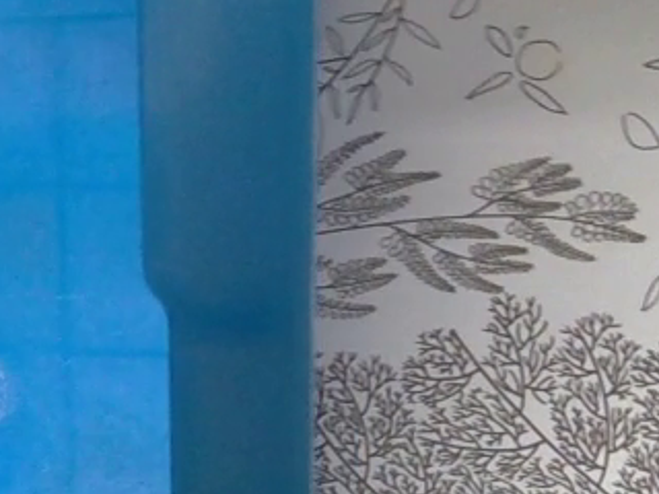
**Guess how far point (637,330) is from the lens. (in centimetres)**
Approximately 16.8 cm.

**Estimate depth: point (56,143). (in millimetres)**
Approximately 154 mm.

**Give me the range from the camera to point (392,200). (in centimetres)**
Approximately 16.5 cm.

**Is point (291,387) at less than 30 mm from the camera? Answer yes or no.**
No.

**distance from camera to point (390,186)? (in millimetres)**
Approximately 165 mm.

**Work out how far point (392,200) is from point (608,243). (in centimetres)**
Approximately 4.3 cm.

